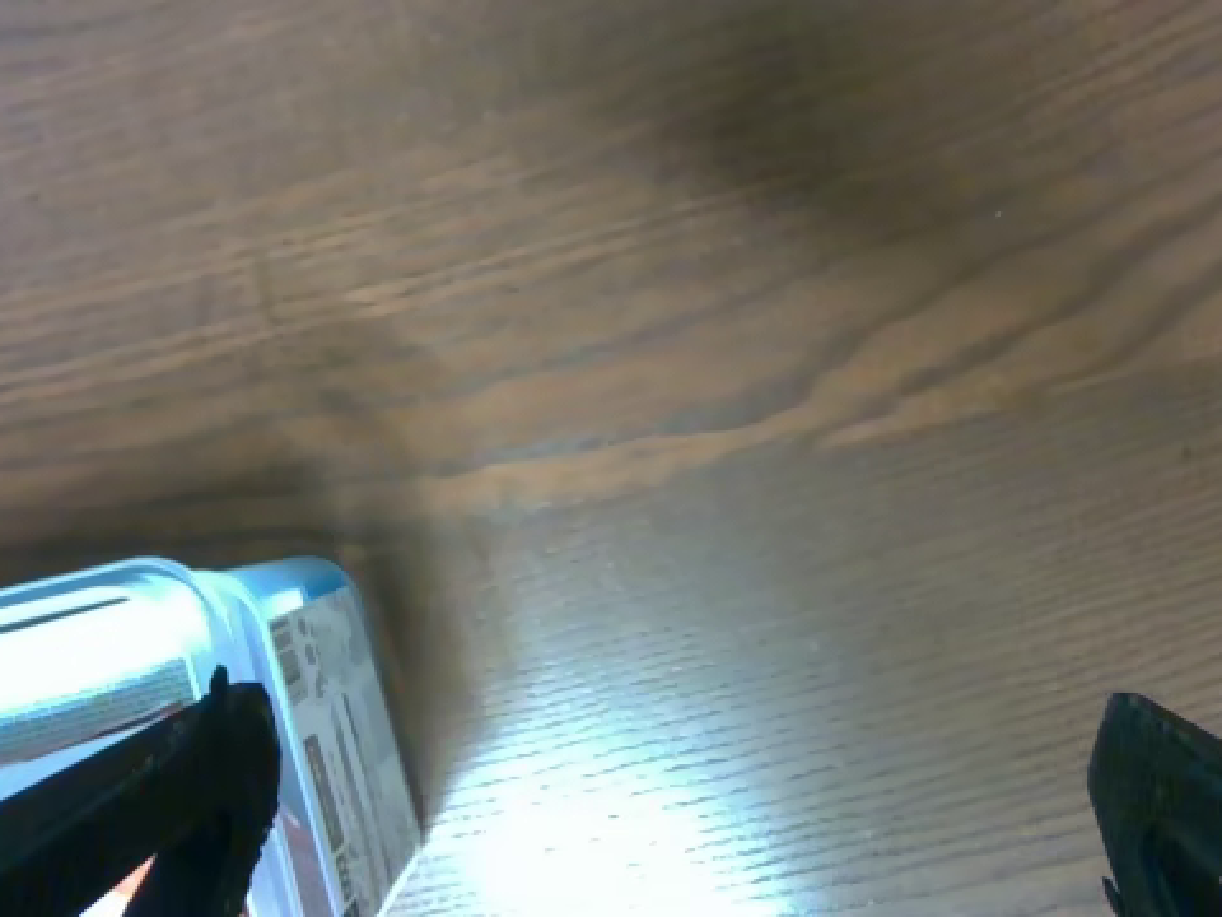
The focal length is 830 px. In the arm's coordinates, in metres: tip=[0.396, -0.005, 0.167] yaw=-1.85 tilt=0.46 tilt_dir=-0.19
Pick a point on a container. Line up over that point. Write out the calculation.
Container: pixel (19, 666)
Where the gripper would land: (708, 580)
Error right in the image ≈ -0.183 m
Error up in the image ≈ -0.017 m
Image right, in the arm's axes = (cos(yaw), sin(yaw)) = (cos(-1.85), sin(-1.85)) = (-0.276, -0.961)
Image up, in the arm's axes = (-sin(yaw), cos(yaw)) = (0.961, -0.276)
Move = error right · image right + error up · image up = -0.183 · (-0.276, -0.961) + (-0.017) · (0.961, -0.276) = (0.034, 0.181) m
Goal = tip + move = (0.396, -0.005) + (0.034, 0.181) = (0.430, 0.176) m
Distance to move = √(0.034² + 0.181²) = 0.184 m
Lined up before moving (within 0.02 m)? 0.184 ≥ 0.02, so no
